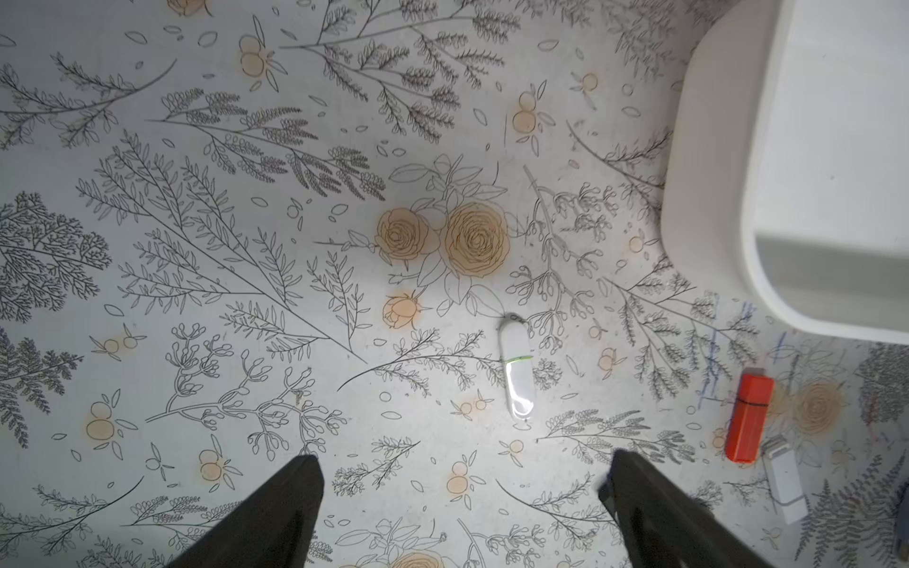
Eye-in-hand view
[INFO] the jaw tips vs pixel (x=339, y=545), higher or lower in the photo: higher
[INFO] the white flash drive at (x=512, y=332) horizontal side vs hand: right
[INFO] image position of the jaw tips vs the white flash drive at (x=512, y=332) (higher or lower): lower
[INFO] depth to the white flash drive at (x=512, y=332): 179 mm
